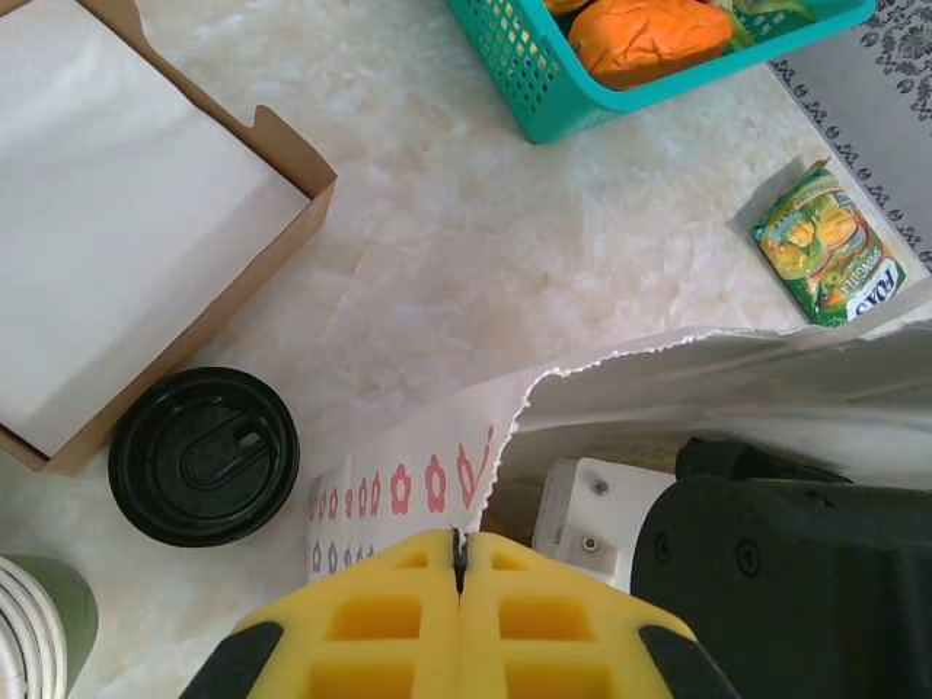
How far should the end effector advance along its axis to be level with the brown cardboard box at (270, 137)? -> Approx. 0.287 meters
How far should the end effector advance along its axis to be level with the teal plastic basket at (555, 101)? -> Approx. 0.353 meters
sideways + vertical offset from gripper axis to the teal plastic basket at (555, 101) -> 0.064 meters to the right and 0.056 meters up
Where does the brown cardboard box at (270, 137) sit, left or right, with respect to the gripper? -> Left
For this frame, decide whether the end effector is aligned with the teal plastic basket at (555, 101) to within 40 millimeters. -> No
